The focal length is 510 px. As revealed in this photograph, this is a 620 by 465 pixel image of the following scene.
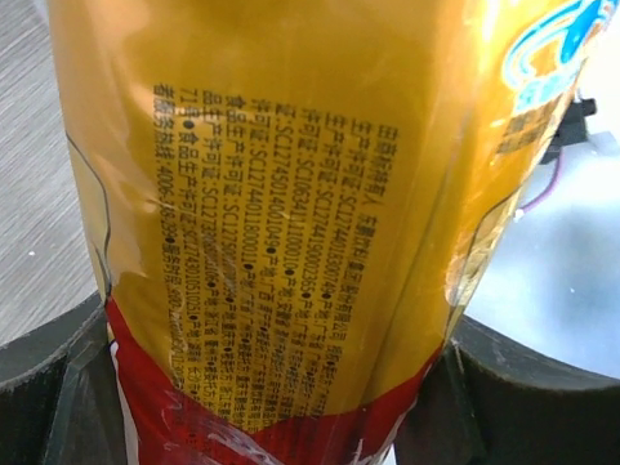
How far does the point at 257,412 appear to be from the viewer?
0.086 metres

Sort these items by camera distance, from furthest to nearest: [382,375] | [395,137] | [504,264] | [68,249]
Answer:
[504,264] > [68,249] > [382,375] > [395,137]

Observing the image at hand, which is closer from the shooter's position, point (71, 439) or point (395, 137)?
point (395, 137)

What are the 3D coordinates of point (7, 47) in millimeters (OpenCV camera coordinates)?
(-207, -127, 326)

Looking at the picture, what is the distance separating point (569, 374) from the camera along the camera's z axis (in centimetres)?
7.3

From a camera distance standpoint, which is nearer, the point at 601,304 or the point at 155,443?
the point at 155,443

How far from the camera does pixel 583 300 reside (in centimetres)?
60.5

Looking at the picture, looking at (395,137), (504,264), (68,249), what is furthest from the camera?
(504,264)

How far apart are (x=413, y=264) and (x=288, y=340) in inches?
0.87

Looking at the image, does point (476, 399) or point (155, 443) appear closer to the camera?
point (476, 399)

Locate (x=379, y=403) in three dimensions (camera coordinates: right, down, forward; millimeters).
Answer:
(12, 29, 87)

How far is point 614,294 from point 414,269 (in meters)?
0.677

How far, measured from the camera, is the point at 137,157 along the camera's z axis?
0.063 meters

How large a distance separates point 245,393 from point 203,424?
0.043ft

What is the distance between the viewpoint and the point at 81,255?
329 mm

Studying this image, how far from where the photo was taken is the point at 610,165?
0.694 metres

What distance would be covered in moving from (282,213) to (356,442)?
1.98 inches

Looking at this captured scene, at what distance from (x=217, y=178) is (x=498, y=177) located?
3.5 centimetres

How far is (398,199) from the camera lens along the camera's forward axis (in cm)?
6.2

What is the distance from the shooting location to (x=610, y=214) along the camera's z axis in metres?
0.671

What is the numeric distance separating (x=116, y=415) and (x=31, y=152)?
276 millimetres

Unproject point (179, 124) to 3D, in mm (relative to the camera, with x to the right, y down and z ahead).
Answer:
(-16, -13, 60)

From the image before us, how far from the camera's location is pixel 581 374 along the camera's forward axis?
2.87 inches
